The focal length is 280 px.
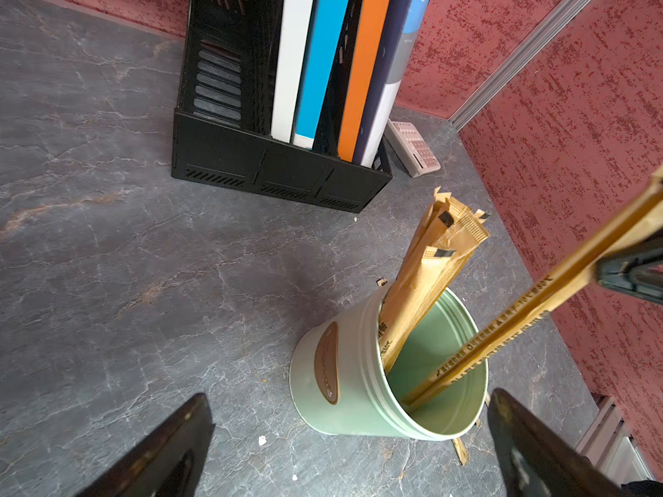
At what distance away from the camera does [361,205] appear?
418mm

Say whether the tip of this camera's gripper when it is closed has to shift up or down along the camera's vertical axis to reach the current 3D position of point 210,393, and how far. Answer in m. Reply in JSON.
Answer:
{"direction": "down", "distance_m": 0.071}

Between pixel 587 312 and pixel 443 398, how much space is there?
61.2 cm

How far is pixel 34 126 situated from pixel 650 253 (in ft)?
1.571

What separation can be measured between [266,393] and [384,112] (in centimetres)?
29.0

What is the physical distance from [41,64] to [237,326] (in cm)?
32.8

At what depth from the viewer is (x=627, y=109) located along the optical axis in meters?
0.515

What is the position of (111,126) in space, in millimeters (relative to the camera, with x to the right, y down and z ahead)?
(-236, -123, 315)

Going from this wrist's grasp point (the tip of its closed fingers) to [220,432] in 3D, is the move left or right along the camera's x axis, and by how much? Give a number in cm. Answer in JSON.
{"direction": "left", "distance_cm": 10.1}

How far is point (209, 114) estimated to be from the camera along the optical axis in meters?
0.378

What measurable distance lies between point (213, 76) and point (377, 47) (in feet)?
0.892

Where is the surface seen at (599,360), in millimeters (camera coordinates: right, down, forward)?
(594, 233, 581)

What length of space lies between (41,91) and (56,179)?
3.96 inches

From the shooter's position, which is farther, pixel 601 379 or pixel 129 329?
pixel 601 379

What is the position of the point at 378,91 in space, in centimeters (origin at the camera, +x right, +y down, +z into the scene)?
(4.6, -14.3, 26.8)

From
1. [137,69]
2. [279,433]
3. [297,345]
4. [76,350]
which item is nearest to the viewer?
[76,350]

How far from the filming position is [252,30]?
1.387ft

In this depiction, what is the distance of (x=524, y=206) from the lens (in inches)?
26.98

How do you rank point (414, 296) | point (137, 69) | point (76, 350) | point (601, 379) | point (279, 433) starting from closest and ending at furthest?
point (414, 296) < point (76, 350) < point (279, 433) < point (137, 69) < point (601, 379)

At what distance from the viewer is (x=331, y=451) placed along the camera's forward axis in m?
0.281

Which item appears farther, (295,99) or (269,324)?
(269,324)

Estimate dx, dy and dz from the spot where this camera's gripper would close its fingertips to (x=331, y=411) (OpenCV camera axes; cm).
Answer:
(-0.6, 7.6, 13.7)

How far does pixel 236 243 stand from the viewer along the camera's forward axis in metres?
0.326

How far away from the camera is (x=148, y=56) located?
0.376m

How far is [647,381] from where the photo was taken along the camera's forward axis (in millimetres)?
519

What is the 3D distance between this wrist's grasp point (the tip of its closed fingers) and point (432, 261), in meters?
0.088

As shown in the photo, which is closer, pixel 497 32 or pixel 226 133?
pixel 226 133
